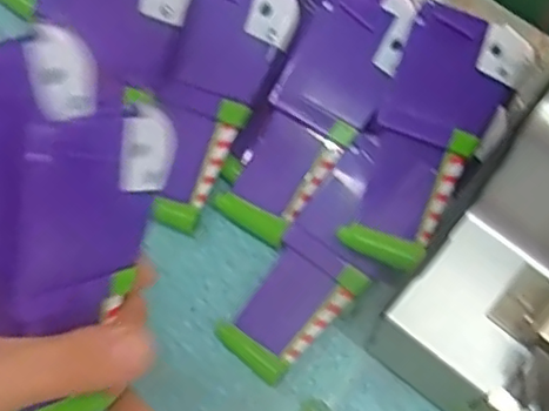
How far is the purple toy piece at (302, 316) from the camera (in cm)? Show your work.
Edges: (334, 253), (246, 366)
True size ≈ 6.6 cm
Size in pixels = √((334 − 246)² + (366 − 253)²) = 143 px
Focal length ≈ 710 px
Distance from the camera = focal length × true size / size in pixels = 710 × 6.6 / 143 = 32.8 cm
